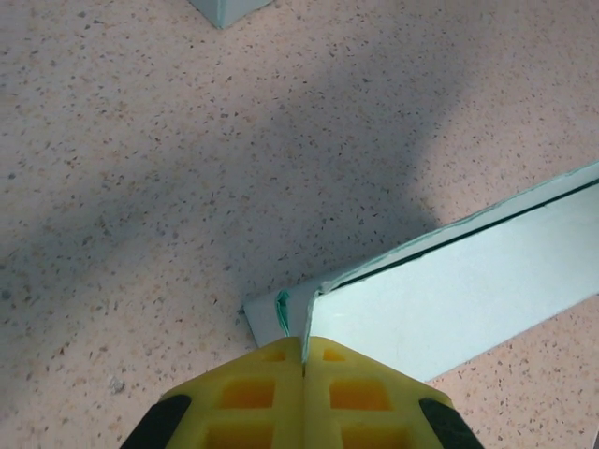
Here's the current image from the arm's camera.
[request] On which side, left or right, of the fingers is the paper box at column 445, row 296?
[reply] Right.
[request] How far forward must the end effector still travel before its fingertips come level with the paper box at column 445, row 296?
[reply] 2.8 cm.
